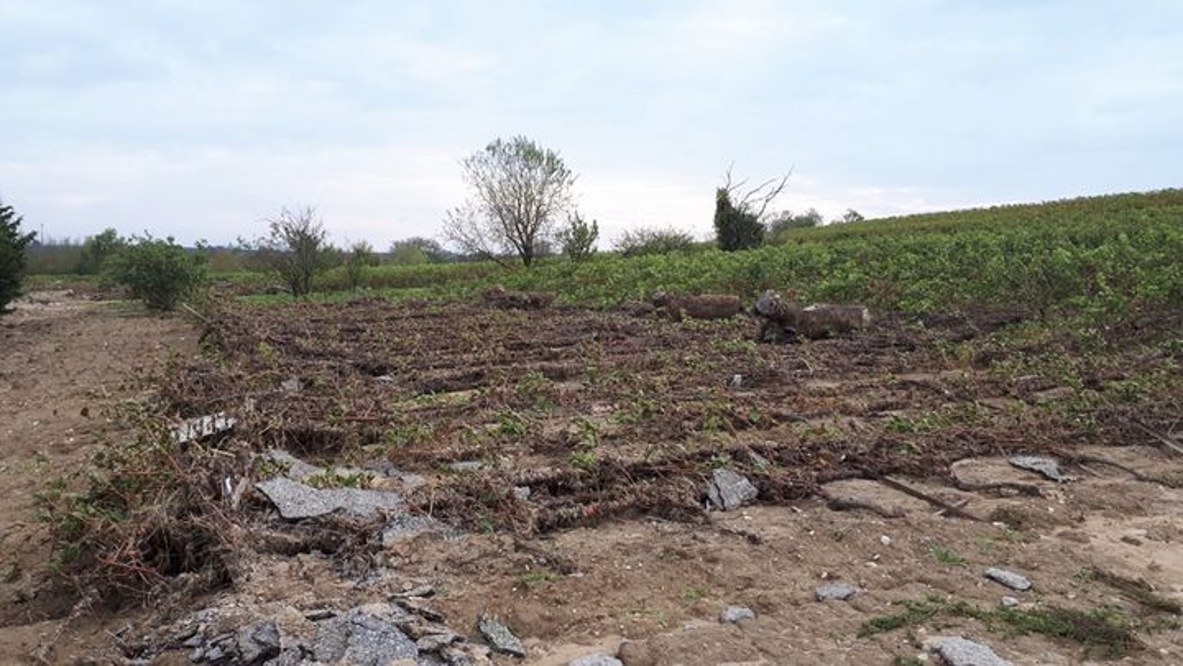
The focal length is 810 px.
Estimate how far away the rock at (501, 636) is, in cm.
342.2
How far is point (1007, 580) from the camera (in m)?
3.919
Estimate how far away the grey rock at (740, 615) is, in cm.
361.3
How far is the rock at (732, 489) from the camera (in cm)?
505.5
